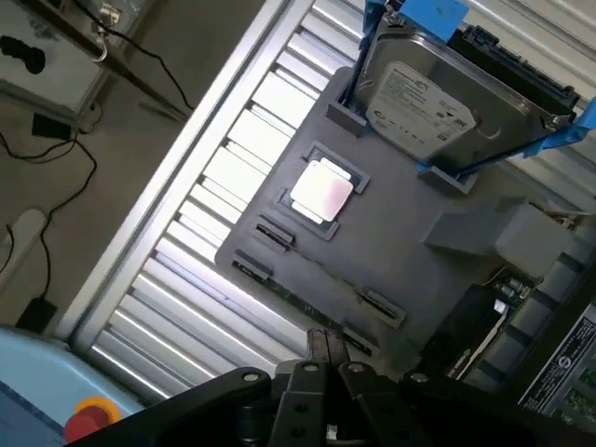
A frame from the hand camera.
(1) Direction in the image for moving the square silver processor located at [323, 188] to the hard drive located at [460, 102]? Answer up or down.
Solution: up
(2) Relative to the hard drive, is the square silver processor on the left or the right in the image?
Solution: left
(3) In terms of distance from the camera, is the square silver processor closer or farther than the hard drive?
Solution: farther
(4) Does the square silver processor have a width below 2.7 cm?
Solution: Nope.
